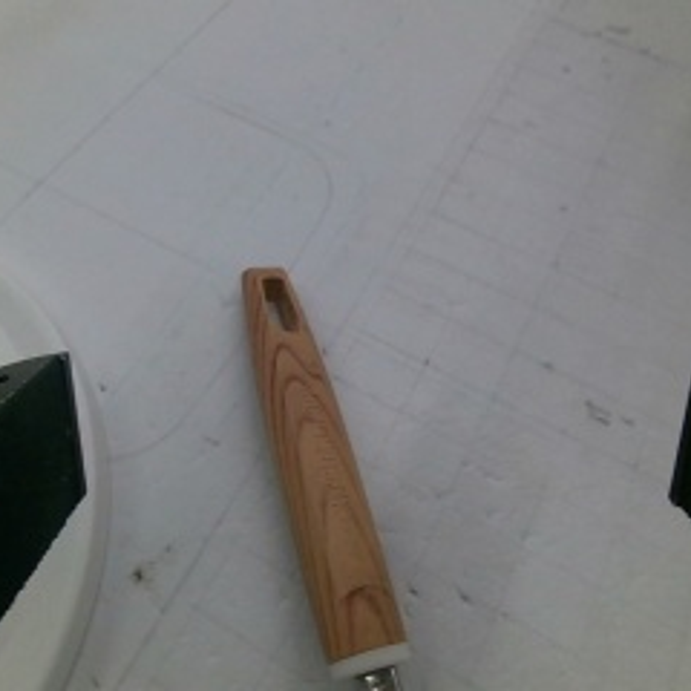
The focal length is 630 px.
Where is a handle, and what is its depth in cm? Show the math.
Pixel: (318, 482)
Edge pixels: (283, 490), (355, 470)
Span in the image = √((355 − 283)² + (490 − 470)²) = 75 px
Actual span ≈ 2.0 cm
Distance from the camera = focal length × actual span ÷ span in the image = 630 × 2.0 ÷ 75 = 16.8 cm
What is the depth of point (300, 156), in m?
0.246
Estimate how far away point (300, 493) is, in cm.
16.4
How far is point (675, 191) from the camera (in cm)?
24.7
